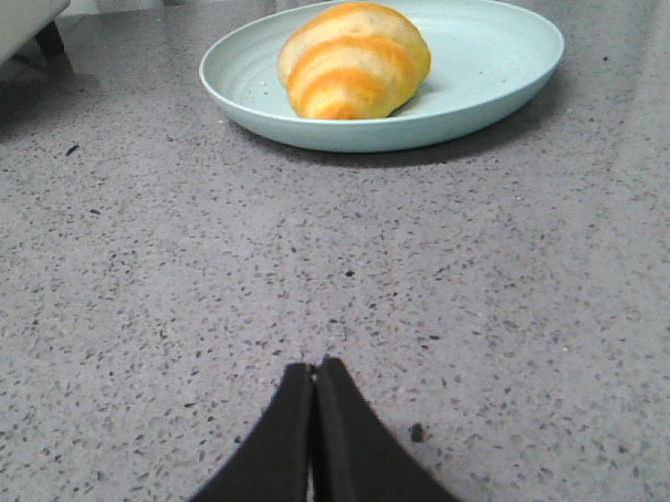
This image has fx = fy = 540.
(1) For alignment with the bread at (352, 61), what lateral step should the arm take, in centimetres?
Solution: 1.7 cm to the right
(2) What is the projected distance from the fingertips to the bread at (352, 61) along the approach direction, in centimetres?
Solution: around 18.1 cm
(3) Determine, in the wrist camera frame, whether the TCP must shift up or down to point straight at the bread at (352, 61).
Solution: up
